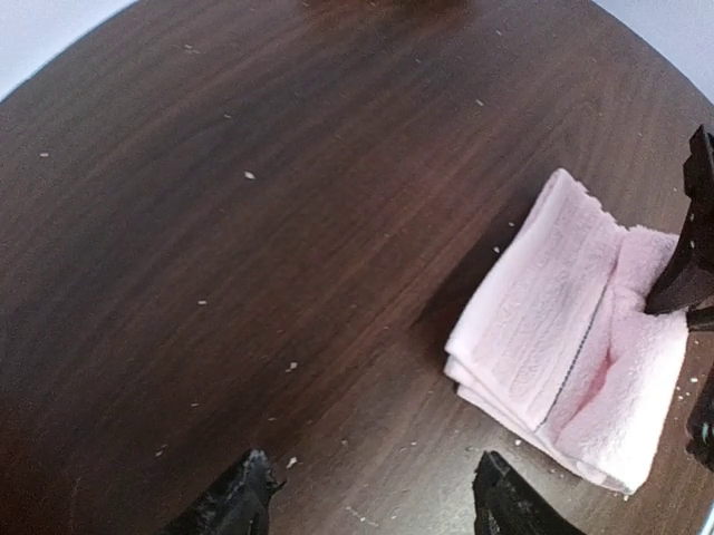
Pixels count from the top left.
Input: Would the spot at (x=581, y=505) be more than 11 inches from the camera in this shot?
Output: no
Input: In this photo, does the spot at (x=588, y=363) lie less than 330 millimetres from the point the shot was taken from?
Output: yes
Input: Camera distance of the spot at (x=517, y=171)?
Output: 23.3 centimetres
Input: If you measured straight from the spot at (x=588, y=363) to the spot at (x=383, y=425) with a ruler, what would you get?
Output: 11.7 centimetres
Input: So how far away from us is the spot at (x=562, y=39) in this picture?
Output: 30.2 centimetres
